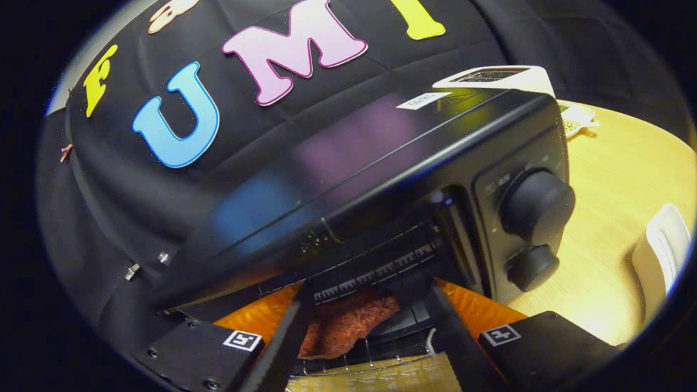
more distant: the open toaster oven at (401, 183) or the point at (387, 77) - the point at (387, 77)
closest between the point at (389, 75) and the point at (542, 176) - the point at (542, 176)
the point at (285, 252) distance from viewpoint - 8.2 centimetres
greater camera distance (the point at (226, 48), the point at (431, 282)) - the point at (226, 48)
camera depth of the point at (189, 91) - 49.9 centimetres
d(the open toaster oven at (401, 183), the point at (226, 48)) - 74.5 centimetres
